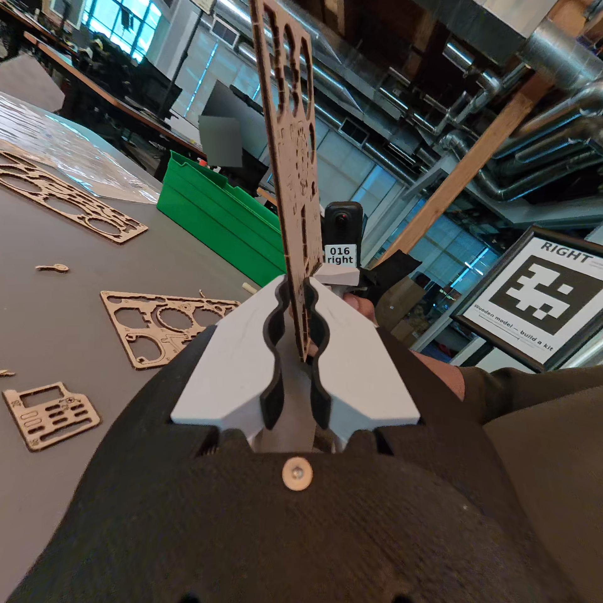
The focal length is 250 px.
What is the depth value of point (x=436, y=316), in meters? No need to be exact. 4.56 m
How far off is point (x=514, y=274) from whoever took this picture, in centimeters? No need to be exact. 66 cm
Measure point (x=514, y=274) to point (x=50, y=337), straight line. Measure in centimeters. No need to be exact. 88 cm
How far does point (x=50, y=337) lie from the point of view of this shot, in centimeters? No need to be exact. 17 cm
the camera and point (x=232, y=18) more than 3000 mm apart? yes
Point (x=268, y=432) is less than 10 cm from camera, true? no
